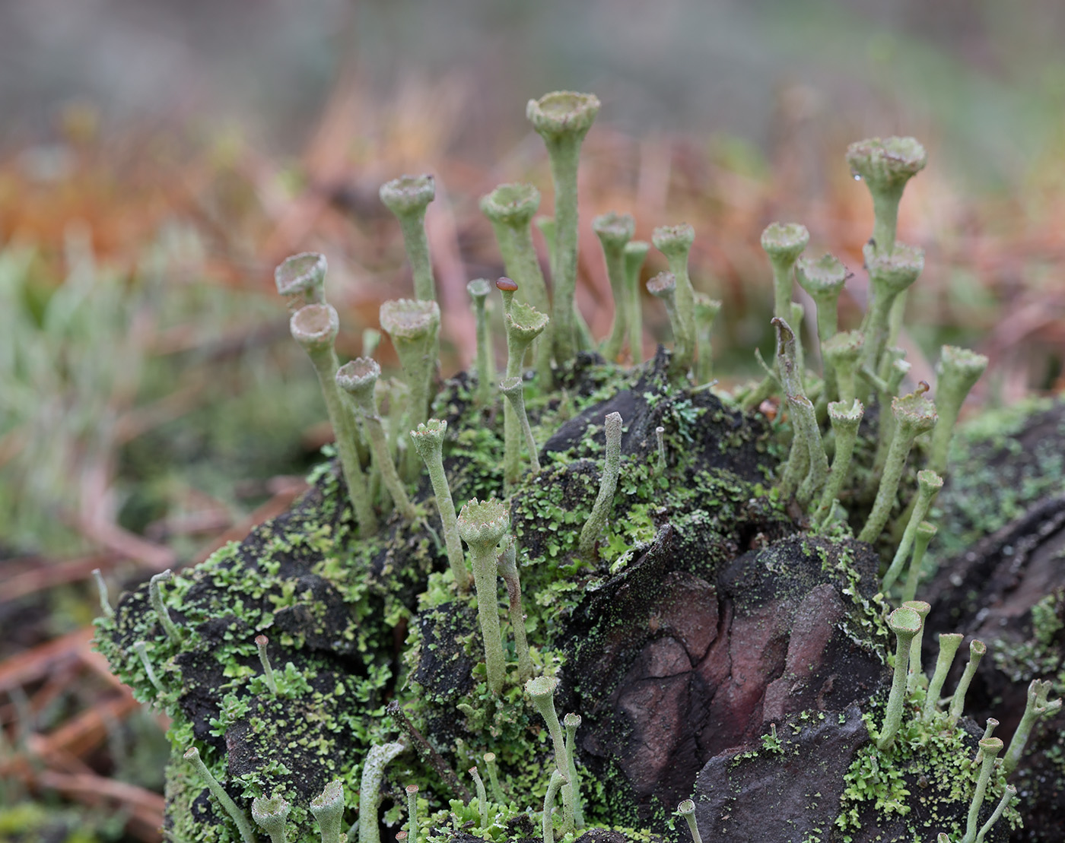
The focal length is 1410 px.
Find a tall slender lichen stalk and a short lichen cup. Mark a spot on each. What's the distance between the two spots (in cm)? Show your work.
Tall slender lichen stalk: at (564, 156), depth ≈ 11.9 cm
Short lichen cup: at (481, 553), depth ≈ 10.0 cm
Offset across the image ≈ 3.2 cm
Depth offset = 11.9 - 10.0 = 1.9 cm
Total distance = √(offset across the image² + depth offset²) = √(3.2² + 1.9²) = 3.7 cm
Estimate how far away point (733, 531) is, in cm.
11.6
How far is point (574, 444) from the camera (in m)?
0.117
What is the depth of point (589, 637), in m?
0.109
